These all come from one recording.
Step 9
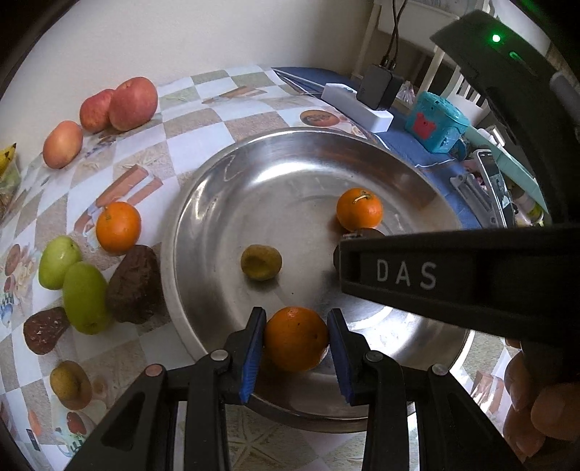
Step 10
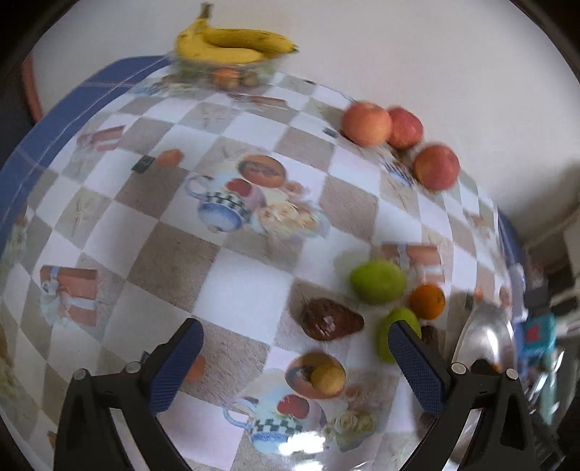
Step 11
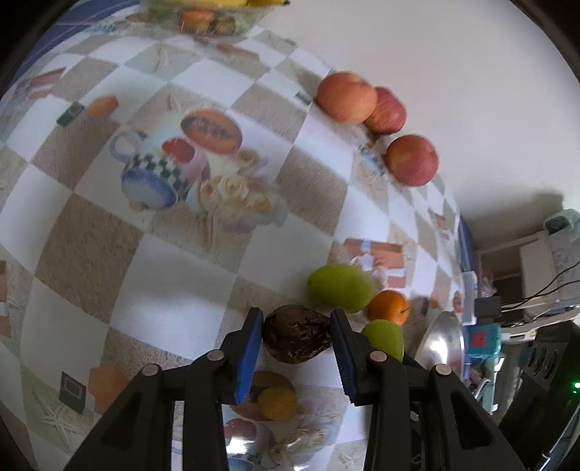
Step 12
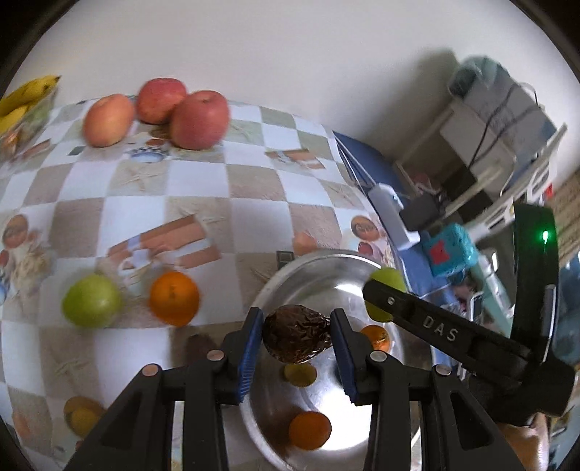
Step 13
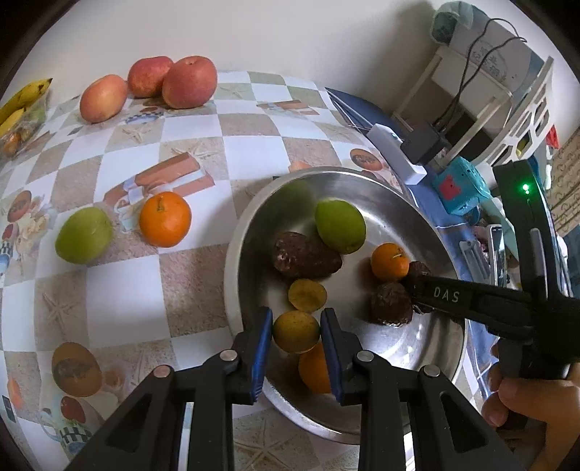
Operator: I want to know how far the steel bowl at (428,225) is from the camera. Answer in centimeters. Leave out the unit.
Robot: 21.4
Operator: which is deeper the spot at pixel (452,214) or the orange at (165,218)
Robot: spot at pixel (452,214)
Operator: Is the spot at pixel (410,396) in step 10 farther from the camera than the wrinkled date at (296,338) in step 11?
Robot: Yes
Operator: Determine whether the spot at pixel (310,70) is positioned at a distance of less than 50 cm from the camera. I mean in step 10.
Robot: Yes
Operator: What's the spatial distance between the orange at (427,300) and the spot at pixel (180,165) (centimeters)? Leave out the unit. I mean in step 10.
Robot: 28.4
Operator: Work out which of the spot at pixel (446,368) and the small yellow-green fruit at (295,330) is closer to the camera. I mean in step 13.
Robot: small yellow-green fruit at (295,330)
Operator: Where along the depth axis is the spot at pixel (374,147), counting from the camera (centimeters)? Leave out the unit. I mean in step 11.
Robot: 27.4
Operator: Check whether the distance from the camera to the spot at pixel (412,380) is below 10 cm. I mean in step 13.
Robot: Yes
